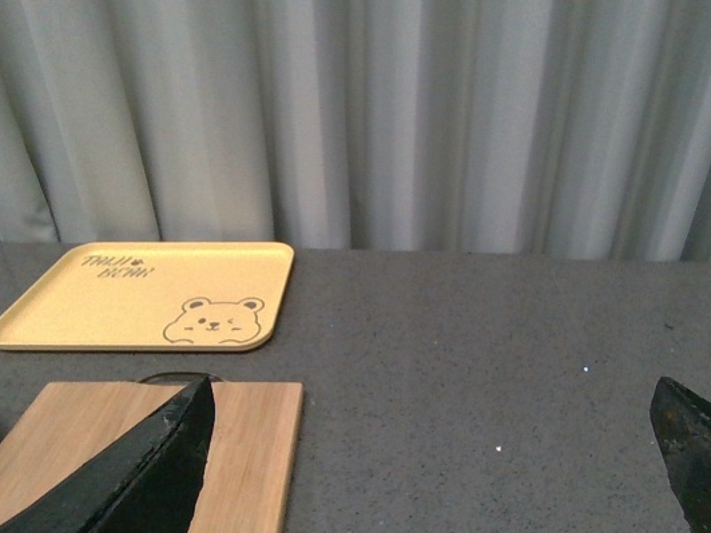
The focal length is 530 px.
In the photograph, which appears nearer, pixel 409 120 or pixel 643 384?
pixel 643 384

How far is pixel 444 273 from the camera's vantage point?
69.3cm

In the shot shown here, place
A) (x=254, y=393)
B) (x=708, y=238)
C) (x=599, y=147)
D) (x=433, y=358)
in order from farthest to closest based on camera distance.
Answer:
(x=708, y=238), (x=599, y=147), (x=433, y=358), (x=254, y=393)

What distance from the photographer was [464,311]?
24.10 inches

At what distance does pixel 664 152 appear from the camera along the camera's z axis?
674 millimetres

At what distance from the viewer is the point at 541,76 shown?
24.64 inches

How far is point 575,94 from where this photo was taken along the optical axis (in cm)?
65.9

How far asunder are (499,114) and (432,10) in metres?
0.148

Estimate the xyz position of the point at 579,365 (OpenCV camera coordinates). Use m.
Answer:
(0.225, 0.099, 0.523)

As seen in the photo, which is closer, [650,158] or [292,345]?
[292,345]

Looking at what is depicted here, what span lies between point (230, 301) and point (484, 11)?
0.453m

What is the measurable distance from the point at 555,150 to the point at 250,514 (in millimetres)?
572

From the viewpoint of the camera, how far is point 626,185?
694mm

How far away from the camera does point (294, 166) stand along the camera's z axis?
71.4cm

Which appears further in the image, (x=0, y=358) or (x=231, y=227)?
(x=231, y=227)

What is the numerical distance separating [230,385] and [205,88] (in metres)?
0.361

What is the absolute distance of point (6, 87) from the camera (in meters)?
0.685

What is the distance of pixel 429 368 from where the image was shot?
527mm

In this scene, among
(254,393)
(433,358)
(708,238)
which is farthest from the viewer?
(708,238)

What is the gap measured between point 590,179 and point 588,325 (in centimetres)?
22.0

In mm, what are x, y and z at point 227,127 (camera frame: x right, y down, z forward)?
(-159, -174, 672)

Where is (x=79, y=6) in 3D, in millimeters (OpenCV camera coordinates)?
(-308, -291, 604)

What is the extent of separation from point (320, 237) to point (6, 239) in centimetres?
45.7
